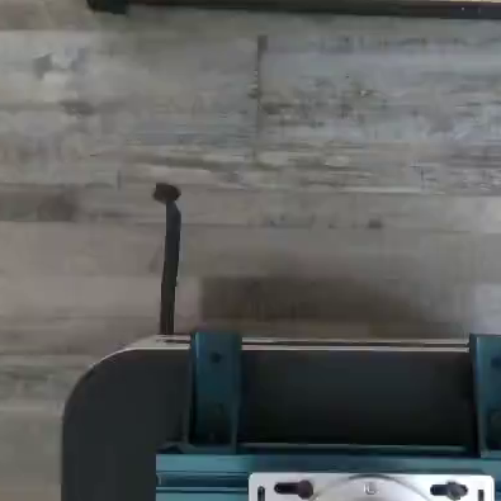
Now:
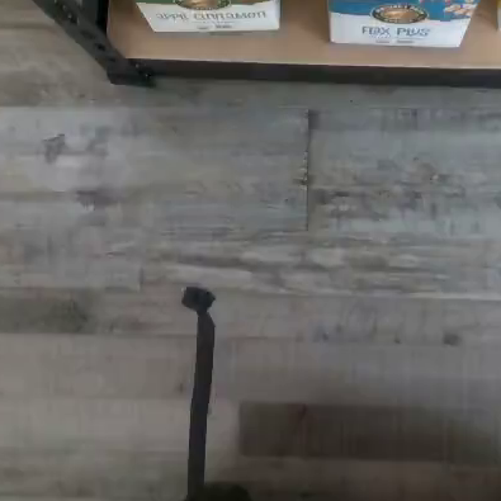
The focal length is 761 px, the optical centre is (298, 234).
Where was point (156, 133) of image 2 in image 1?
[130, 54]
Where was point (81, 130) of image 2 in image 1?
[66, 50]
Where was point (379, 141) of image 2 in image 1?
[317, 61]
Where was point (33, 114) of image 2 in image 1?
[24, 37]
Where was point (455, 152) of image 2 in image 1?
[380, 71]
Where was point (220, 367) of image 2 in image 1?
[185, 248]
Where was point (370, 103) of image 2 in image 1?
[310, 29]
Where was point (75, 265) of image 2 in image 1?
[63, 165]
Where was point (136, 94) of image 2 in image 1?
[112, 20]
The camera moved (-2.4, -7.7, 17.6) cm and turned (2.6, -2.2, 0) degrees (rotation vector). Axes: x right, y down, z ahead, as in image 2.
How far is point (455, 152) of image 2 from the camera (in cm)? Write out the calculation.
Same point in image 1: (380, 71)
Lens distortion: small
Without the rotation = (380, 71) rotated by (-2.6, 2.2, 0) degrees = (409, 106)
Shift in x = 409 - 455 = -46 px
Pixels from centre = 409 - 298 = 111 px
Depth = (focal length × move right - pixels from centre × move ahead) / shift = (761 × (-2.4) - 111 × 17.6) / (-46) = (-1826.4 - 1953.6) / (-46) = -3780 / (-46) = 82.2 cm
